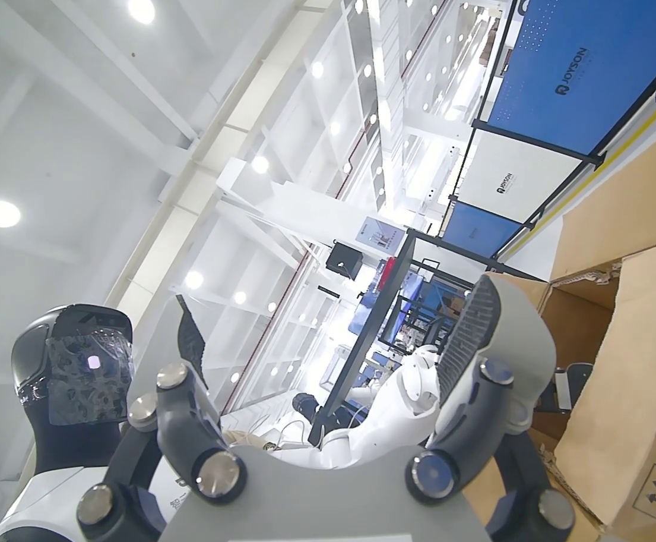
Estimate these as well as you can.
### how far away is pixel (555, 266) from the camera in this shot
roughly 424 millimetres

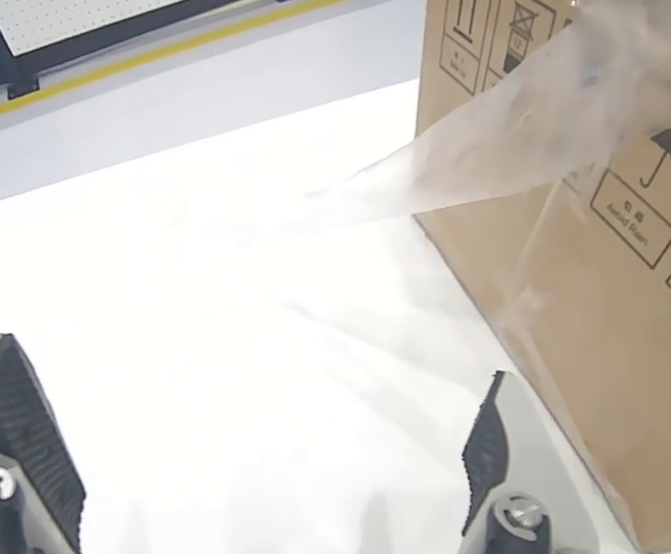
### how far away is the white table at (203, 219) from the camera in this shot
roughly 360 millimetres

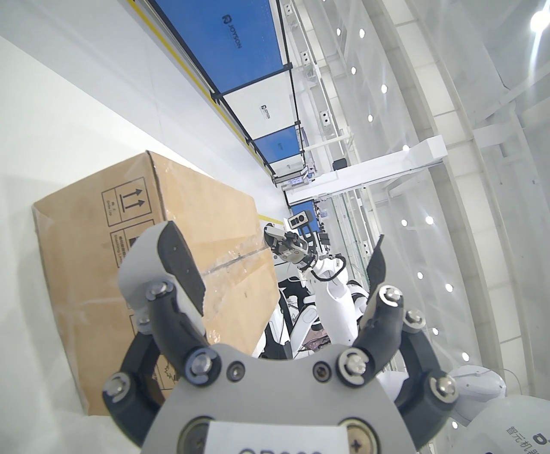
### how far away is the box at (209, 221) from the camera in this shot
roughly 247 millimetres

